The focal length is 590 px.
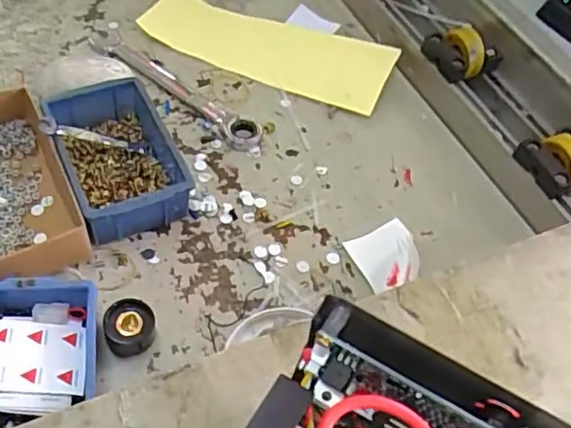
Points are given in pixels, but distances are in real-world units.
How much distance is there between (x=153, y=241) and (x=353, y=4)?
36.5 centimetres

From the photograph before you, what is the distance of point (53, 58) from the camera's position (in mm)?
593

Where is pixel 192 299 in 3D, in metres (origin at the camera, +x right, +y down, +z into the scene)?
(-0.078, 0.070, 0.473)

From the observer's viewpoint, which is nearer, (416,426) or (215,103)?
(416,426)

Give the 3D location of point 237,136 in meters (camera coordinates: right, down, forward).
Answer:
(-0.049, -0.074, 0.578)

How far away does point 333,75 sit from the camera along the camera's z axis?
2.044 feet

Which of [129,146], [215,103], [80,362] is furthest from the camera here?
[215,103]

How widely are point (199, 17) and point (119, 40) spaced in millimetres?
99

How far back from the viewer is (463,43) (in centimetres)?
59.7

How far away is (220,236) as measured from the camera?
513 mm

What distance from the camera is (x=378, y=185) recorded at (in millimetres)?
562

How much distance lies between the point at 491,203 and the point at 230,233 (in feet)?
0.74

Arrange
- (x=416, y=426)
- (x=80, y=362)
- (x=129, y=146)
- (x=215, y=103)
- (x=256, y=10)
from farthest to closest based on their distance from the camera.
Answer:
(x=256, y=10), (x=215, y=103), (x=129, y=146), (x=80, y=362), (x=416, y=426)

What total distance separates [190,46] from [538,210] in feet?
1.23

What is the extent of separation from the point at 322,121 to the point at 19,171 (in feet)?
0.97

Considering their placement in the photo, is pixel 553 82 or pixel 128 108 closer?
pixel 128 108

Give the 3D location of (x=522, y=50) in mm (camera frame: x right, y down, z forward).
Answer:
(230, -161, 642)

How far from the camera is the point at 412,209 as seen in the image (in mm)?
550

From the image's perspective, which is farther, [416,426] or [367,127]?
[367,127]

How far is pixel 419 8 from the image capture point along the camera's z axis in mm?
672

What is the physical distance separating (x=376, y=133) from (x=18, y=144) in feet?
1.12

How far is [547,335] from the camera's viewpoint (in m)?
0.41

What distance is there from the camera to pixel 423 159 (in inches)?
22.80
